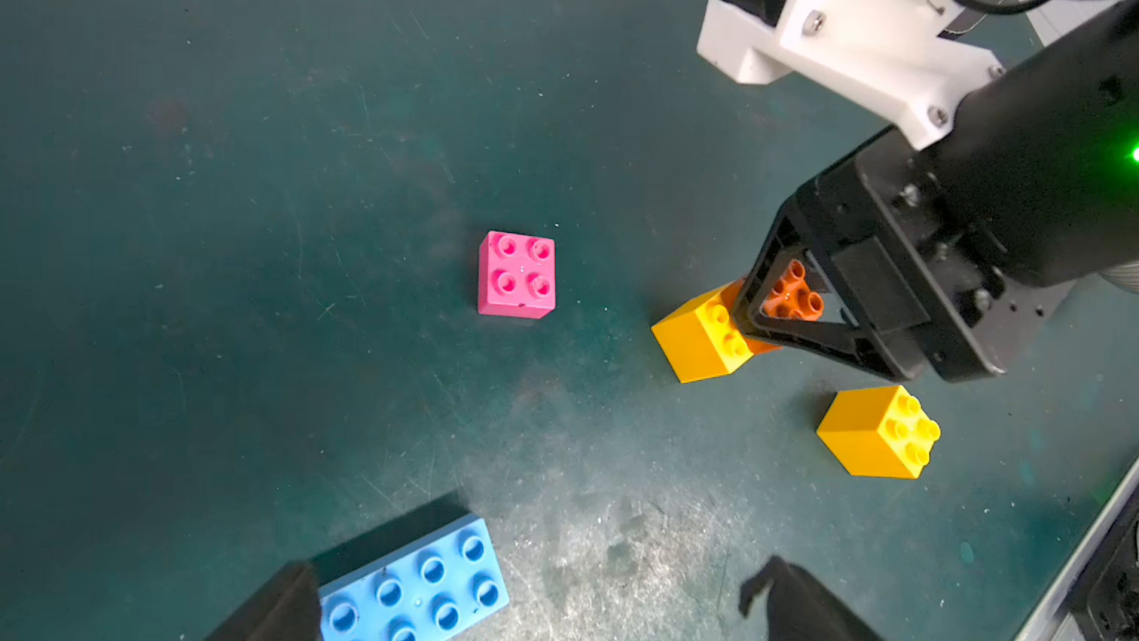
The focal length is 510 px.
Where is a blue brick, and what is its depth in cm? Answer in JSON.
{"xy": [415, 597], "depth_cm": 17.9}
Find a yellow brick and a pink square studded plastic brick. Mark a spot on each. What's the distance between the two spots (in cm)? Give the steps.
Yellow brick: at (877, 430), depth ≈ 24.9 cm
Pink square studded plastic brick: at (515, 286), depth ≈ 21.7 cm
Offset in the image plane ≈ 18.8 cm
Depth offset = 24.9 - 21.7 = 3.2 cm
Total distance = √(offset in the image plane² + depth offset²) = √(18.8² + 3.2²) = 19.1 cm
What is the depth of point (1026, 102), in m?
0.126
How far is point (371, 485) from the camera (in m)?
0.200
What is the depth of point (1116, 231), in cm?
11.6
